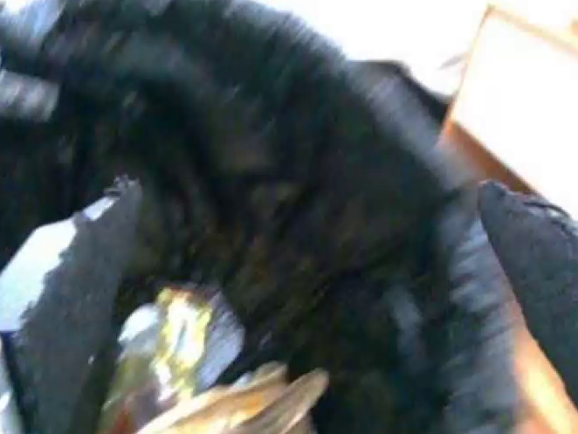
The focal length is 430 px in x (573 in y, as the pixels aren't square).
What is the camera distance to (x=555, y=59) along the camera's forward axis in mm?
605

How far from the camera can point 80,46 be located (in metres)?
0.22

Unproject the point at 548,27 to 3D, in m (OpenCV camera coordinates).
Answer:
(0.371, -0.204, 0.611)

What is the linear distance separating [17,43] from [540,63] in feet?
2.17

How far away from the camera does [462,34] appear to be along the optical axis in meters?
0.78

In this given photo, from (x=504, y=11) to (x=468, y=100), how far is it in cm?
11.8

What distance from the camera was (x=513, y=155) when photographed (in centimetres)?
66.8

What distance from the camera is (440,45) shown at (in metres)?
0.77

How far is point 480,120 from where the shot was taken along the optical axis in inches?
28.37

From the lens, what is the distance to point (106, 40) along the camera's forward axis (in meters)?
0.22

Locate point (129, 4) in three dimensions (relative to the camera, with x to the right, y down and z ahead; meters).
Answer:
(-0.084, -0.084, 0.221)

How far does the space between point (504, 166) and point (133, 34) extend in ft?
2.07

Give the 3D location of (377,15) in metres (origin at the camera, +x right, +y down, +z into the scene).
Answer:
(0.136, -0.233, 0.651)

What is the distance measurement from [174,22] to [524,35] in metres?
0.60

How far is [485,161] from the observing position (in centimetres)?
75.1

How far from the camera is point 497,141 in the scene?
0.69 meters

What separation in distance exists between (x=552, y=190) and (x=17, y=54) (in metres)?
0.65
